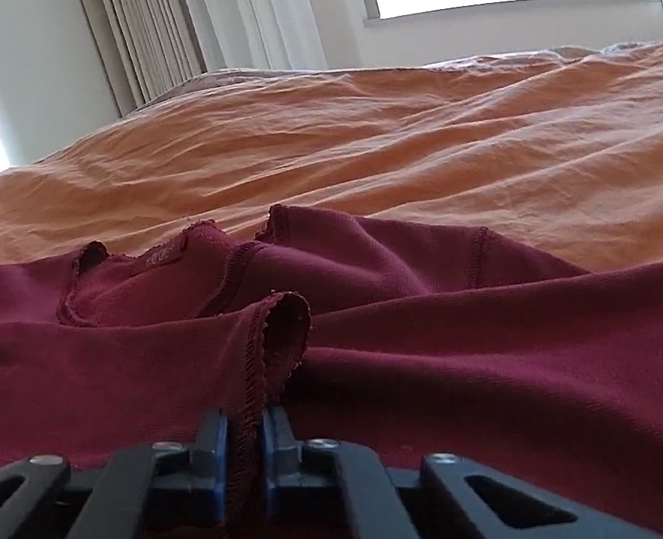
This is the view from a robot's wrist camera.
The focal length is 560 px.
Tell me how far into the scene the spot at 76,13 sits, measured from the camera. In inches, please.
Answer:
91.8 in, roughly.
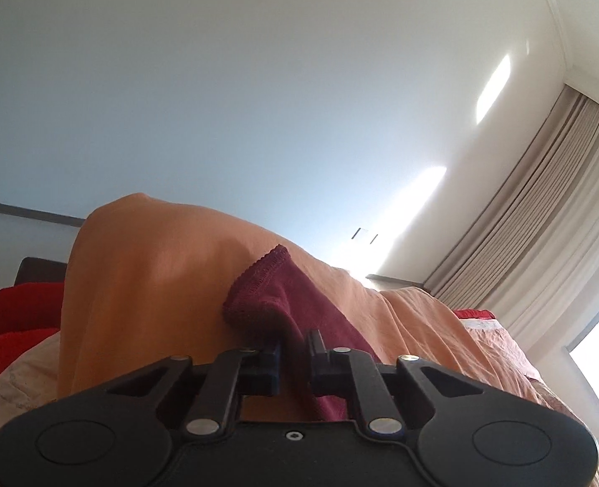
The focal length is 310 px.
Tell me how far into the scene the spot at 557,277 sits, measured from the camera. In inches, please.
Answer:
70.8 in, roughly.
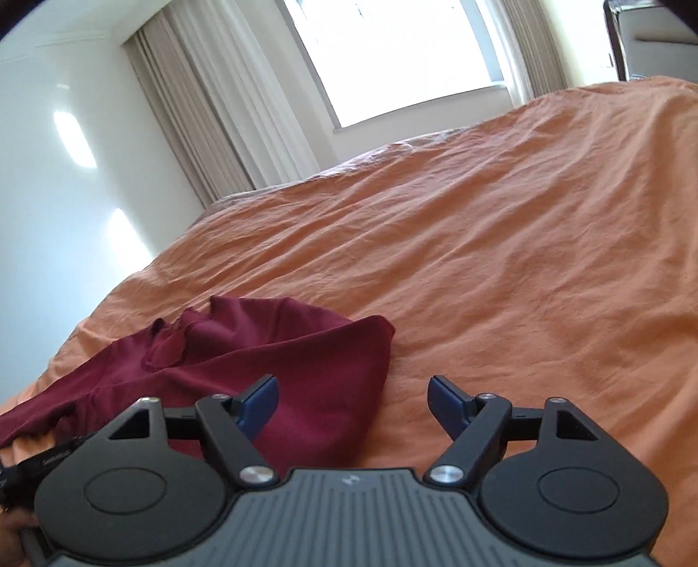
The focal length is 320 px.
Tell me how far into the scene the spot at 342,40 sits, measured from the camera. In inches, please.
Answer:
84.8 in, roughly.
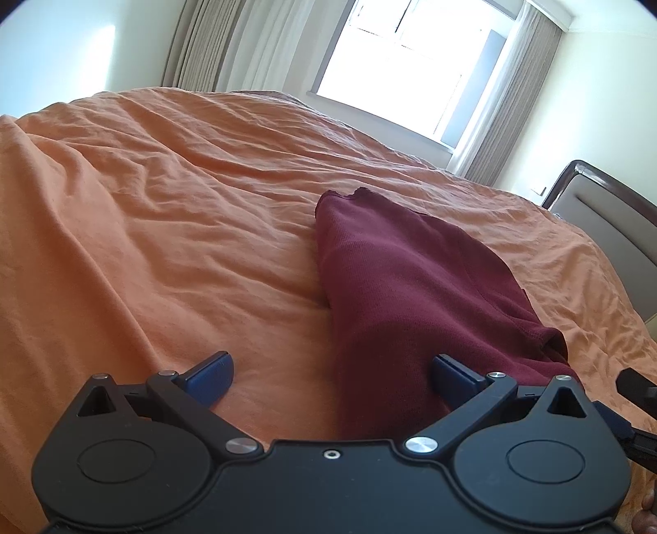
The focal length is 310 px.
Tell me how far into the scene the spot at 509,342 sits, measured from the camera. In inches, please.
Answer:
7.3 in, roughly.
